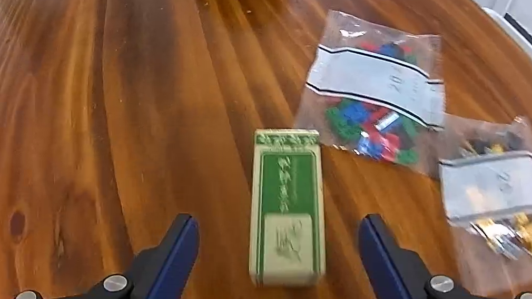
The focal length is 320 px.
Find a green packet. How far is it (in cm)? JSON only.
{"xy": [286, 222], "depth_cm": 13.3}
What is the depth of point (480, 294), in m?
0.133
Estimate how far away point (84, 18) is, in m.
0.267
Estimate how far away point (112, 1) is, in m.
0.281
